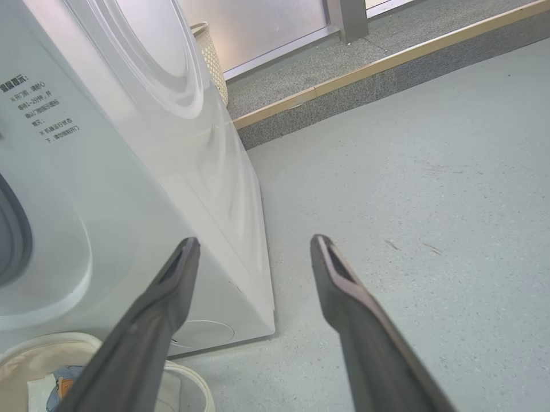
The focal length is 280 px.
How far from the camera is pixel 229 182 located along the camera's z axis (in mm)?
449

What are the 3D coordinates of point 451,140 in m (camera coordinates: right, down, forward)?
(0.418, -0.156, 0.687)

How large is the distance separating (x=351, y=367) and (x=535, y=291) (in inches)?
19.92

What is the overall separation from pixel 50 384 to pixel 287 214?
54.1 centimetres

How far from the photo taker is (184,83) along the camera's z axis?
375 mm

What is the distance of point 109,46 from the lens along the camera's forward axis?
0.705 feet

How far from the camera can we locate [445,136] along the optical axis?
2.309 ft

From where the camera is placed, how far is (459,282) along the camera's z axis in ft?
1.51

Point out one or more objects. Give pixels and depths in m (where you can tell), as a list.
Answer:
- woven basket [211, 52]
- wooden floor strip [405, 54]: 0.816 m

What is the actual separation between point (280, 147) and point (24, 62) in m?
0.77

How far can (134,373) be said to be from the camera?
0.06m

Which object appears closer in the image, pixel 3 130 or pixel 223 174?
pixel 3 130

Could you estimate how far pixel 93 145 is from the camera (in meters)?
0.20

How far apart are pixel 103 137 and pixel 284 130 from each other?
0.77 meters

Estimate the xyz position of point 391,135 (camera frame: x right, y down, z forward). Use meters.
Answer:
(0.310, -0.189, 0.771)

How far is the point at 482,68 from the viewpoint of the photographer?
83.8 centimetres

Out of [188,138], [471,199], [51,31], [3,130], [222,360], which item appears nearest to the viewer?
[51,31]

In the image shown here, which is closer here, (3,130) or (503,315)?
(3,130)
